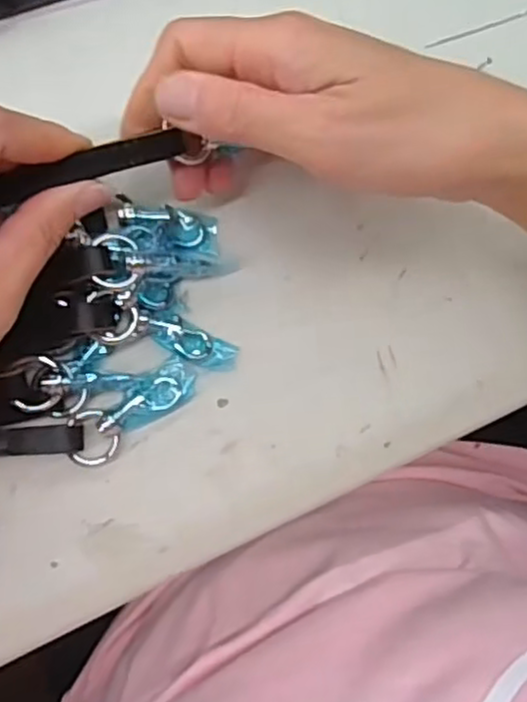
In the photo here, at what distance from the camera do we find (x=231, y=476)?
305 mm

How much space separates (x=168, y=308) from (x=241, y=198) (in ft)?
0.187

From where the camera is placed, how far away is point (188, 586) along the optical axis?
0.392 m

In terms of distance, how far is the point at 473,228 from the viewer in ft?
1.005

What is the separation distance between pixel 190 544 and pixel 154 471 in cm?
3.4

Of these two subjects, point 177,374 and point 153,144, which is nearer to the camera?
point 153,144

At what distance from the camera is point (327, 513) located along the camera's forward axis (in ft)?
1.263

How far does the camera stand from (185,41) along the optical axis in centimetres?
23.7

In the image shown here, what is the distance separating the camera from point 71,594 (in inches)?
11.92

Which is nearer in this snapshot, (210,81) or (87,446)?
(210,81)

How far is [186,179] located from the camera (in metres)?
0.271

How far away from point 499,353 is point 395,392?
0.167 feet

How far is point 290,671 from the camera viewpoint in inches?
11.97

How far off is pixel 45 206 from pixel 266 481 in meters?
0.146

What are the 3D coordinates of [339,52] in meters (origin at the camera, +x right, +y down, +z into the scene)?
(0.024, -0.096, 0.214)

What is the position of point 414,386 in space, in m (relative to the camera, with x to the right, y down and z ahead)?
(0.067, 0.015, 0.309)

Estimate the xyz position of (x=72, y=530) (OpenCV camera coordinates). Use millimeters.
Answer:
(-78, 73, 301)

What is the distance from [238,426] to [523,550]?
18.1 cm

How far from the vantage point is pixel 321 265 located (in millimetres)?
306

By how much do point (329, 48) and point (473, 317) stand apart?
146mm
